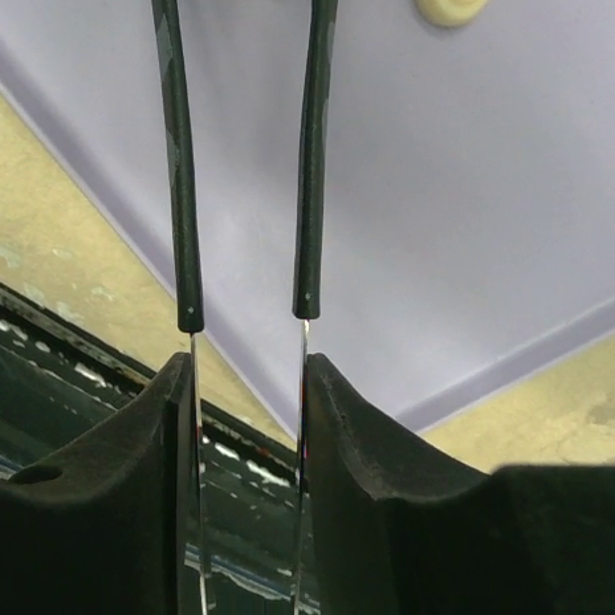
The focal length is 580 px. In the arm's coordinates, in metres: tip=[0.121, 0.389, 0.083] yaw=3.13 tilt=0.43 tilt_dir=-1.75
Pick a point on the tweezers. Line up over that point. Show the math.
Tweezers: at (182, 134)
Where the gripper would land: (238, 259)
Gap right in the picture ≈ -0.015 m
Gap up in the picture ≈ 0.058 m
Picture right, in the arm's axes = (cos(yaw), sin(yaw)) = (cos(3.13), sin(3.13)) = (-1.000, 0.012)
Picture up, in the arm's axes = (-sin(yaw), cos(yaw)) = (-0.012, -1.000)
Move = gap right · picture right + gap up · picture up = -0.015 · (-1.000, 0.012) + 0.058 · (-0.012, -1.000) = (0.014, -0.058) m
Target = tip + move = (0.121, 0.389) + (0.014, -0.058) = (0.135, 0.331) m
Length of the move = √(0.014² + (-0.058)²) = 0.060 m
Lined up before the move (within 0.02 m)? 0.060 ≥ 0.02, so no
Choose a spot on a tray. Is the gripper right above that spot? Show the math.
Tray: at (567, 138)
Where the gripper would land: (238, 259)
Gap right in the picture ≈ 0.116 m
Gap up in the picture ≈ 0.042 m
Picture right, in the arm's axes = (cos(yaw), sin(yaw)) = (cos(3.13), sin(3.13)) = (-1.000, 0.012)
Picture up, in the arm's axes = (-sin(yaw), cos(yaw)) = (-0.012, -1.000)
Move = gap right · picture right + gap up · picture up = 0.116 · (-1.000, 0.012) + 0.042 · (-0.012, -1.000) = (-0.117, -0.041) m
Target = tip + move = (0.121, 0.389) + (-0.117, -0.041) = (0.004, 0.348) m
Length of the move = √((-0.117)² + (-0.041)²) = 0.124 m
Lined up (within 0.02 m)? 0.124 ≥ 0.02, so no
